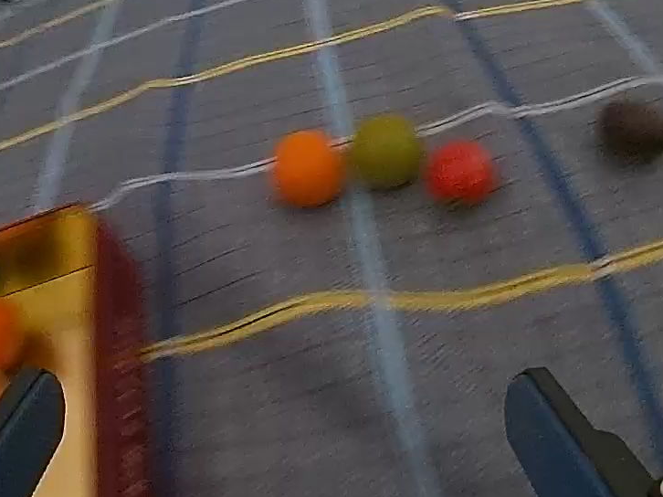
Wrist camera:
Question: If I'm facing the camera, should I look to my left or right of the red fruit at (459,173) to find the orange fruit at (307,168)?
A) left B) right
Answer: B) right

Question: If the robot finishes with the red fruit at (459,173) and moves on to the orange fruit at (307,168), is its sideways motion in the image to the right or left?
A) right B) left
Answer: B) left

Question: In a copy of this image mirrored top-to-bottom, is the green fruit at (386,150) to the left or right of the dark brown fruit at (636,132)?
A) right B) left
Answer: B) left

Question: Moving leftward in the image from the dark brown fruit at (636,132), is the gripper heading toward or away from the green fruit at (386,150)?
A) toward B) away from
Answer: A) toward

